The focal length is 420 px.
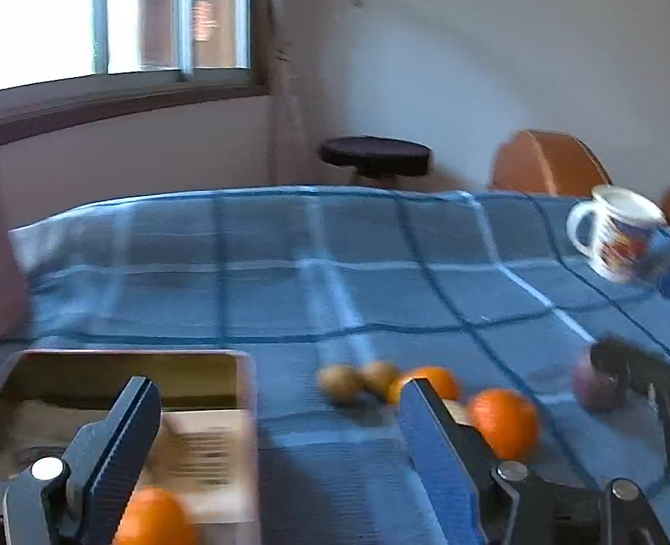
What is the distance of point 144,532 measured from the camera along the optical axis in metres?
0.133

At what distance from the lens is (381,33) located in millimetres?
2269

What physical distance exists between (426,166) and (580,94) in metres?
1.127

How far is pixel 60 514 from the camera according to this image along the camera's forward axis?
0.190 ft

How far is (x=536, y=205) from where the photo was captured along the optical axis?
519mm

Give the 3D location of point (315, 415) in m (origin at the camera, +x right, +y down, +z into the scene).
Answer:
(-0.010, 0.087, 0.248)

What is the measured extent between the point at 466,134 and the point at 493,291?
7.376ft

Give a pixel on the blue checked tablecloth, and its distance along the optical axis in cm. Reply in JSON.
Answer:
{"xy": [342, 267], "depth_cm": 40.8}

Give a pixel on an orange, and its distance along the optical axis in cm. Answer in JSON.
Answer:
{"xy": [156, 528], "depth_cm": 13.6}

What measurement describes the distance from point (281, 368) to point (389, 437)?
0.092 metres

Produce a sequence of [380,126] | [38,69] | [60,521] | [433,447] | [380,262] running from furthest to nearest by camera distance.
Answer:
[380,126] > [38,69] > [380,262] > [433,447] > [60,521]

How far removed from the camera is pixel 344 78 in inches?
96.66

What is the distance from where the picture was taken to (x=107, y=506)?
6.8 cm

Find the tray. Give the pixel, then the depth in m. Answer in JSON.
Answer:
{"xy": [247, 418], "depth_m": 0.183}

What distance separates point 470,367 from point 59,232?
16.63 inches

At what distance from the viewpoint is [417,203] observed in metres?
0.489

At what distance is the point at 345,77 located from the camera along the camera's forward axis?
2.449 metres

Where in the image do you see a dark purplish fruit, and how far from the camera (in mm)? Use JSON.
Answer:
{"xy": [593, 384], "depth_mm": 238}

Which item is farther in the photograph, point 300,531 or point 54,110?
point 54,110

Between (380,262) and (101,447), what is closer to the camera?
(101,447)

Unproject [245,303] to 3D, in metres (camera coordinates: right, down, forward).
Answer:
(-0.076, 0.027, 0.359)
